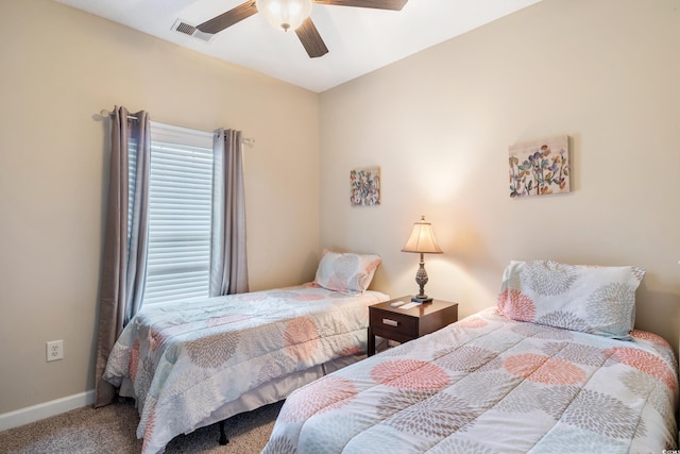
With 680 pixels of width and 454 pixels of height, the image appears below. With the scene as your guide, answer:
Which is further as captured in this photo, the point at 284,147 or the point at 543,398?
the point at 284,147

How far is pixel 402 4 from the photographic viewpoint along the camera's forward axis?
1.72 meters

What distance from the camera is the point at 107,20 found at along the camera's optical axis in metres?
2.46

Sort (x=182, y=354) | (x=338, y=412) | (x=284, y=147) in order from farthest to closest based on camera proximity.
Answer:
1. (x=284, y=147)
2. (x=182, y=354)
3. (x=338, y=412)

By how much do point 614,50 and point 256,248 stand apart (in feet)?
9.49

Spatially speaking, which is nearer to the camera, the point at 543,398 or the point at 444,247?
the point at 543,398

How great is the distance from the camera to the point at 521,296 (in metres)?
2.01

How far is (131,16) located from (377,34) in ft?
5.65

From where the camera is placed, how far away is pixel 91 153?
239 cm

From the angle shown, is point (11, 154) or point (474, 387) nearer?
point (474, 387)

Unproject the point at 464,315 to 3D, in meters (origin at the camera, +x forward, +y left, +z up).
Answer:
(2.60, -0.92, -0.65)

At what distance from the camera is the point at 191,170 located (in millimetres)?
2859

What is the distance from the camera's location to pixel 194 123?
287 centimetres

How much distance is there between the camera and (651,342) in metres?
1.66

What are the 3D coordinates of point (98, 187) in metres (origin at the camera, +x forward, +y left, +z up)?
(2.42, 1.66, 0.27)

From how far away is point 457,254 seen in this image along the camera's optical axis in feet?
8.64

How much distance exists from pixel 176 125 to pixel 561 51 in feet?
8.92

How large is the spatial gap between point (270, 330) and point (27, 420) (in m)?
1.60

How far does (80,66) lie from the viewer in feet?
7.71

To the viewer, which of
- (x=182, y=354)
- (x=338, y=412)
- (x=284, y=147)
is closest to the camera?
(x=338, y=412)

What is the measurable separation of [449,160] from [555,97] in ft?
2.51

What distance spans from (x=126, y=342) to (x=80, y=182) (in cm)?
111

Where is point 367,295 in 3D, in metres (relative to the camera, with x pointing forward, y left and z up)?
(2.88, -0.22, -0.56)
